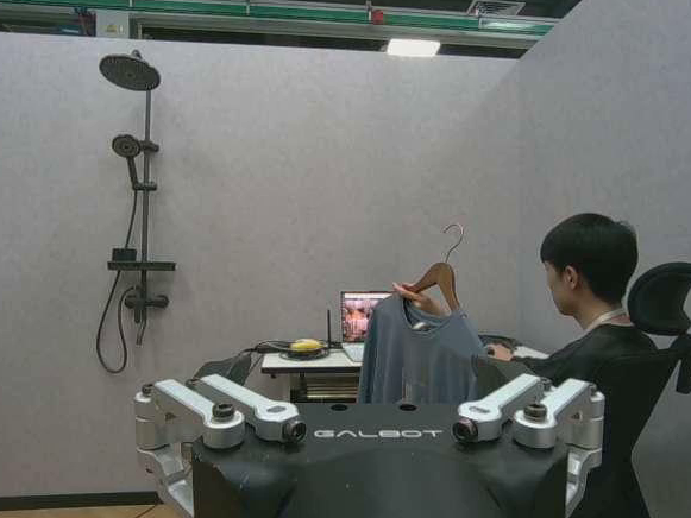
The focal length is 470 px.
Input: What distance is point (335, 59) from the camera at? Tell me briefly.
Output: Along the camera's viewing axis, point (335, 59) is 2.29 metres out.
Input: Please verify whether the lens is less than 1.3 metres from point (490, 149). True or false?
Output: false
Input: In the actual world, point (366, 248) is how far from point (42, 288)? Tell me briefly.
Output: The real-world distance between point (366, 248) and point (42, 288) is approximately 1.53 metres.
Input: What is the Euclidean distance between point (490, 149) and point (335, 59)? Tell me briefly.
Output: The distance separating point (490, 149) and point (335, 59) is roughly 0.90 metres.
Input: What's the 3D distance point (351, 223) to point (532, 89)? Tell me briefly.
Output: The straight-line distance between point (351, 223) and point (532, 89) is 1.09 metres.
Input: camera to point (532, 89) distance pls
Tell me briefly.
Output: The distance from the camera to point (532, 89) is 2.25 metres.
Input: What's the depth of point (350, 181) in this frame? Tell me briefly.
Output: Point (350, 181) appears at a camera distance of 2.29 metres.
